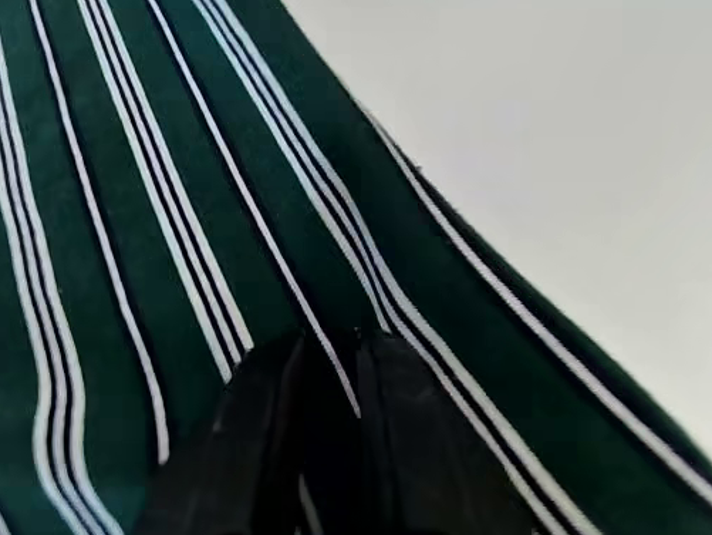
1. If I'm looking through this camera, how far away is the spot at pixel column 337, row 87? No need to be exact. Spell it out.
Twelve centimetres
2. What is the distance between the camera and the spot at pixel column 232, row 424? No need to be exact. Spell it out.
Six centimetres
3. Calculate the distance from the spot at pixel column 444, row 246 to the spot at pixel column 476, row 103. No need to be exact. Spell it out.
Four centimetres
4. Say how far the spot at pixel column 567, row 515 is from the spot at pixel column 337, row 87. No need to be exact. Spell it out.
Twelve centimetres
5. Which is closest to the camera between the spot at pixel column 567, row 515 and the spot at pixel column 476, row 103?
The spot at pixel column 567, row 515
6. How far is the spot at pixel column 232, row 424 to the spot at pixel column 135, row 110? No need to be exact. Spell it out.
Eleven centimetres
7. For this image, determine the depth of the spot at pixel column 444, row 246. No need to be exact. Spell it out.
Ten centimetres
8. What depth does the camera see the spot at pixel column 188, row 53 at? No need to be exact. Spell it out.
Thirteen centimetres
